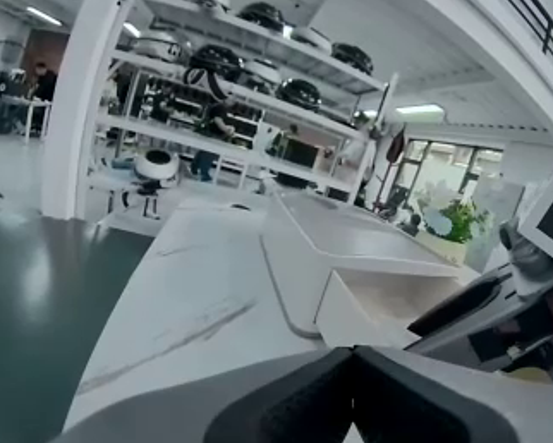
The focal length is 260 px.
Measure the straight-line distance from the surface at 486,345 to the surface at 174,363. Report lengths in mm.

210

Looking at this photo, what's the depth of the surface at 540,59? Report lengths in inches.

58.1

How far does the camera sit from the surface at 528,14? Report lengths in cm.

153.9

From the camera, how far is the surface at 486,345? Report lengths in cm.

11.0

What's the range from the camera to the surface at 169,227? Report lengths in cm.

40.0

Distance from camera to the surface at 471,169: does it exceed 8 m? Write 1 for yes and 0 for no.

0

